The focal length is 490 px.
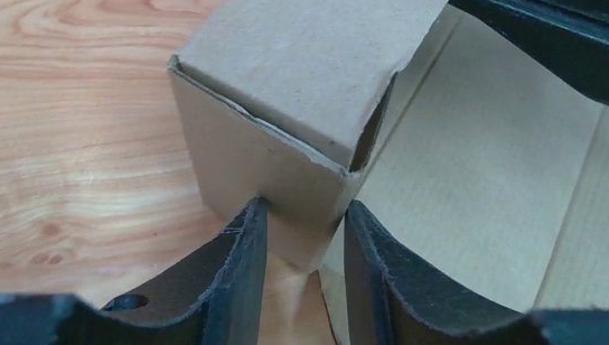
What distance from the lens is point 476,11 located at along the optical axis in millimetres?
132

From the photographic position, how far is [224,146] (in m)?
0.131

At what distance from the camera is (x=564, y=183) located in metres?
0.232

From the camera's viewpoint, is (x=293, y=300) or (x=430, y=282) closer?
(x=430, y=282)

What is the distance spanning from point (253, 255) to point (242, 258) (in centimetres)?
1.0

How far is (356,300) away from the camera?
0.105 metres

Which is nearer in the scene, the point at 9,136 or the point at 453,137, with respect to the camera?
the point at 9,136

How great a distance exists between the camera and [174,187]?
0.633 ft

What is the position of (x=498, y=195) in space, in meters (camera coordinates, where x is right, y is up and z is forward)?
(0.089, -0.010, 0.222)

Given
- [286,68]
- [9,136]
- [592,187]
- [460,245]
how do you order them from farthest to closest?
[592,187] → [460,245] → [9,136] → [286,68]

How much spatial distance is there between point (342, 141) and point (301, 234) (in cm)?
5.8

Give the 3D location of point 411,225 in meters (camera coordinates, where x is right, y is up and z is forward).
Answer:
(0.046, -0.023, 0.208)

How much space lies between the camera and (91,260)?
0.583ft

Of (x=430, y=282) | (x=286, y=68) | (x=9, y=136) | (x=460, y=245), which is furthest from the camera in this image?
(x=460, y=245)

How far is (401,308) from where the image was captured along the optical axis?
2.84 inches

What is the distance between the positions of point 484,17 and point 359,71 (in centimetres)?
4.7

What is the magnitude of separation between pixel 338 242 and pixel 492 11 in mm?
105

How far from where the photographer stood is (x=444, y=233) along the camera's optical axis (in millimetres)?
210

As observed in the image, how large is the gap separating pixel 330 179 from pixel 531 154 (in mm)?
160

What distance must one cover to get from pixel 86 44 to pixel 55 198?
69 mm

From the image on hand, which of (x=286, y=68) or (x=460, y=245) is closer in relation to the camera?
(x=286, y=68)

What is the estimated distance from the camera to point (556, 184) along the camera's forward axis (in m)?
0.230

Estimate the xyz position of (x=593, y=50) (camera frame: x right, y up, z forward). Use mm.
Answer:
(76, 32, 124)
